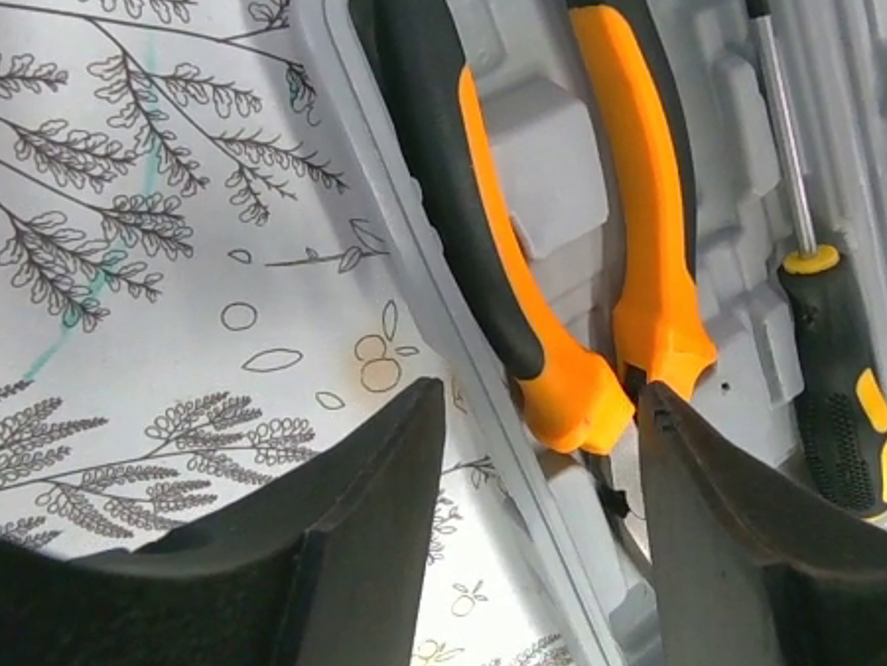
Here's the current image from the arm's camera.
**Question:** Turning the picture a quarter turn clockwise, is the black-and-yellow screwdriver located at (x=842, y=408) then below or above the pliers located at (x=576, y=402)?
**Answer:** Below

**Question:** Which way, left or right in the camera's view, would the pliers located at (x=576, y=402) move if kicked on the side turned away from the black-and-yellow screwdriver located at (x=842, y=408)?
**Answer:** Right

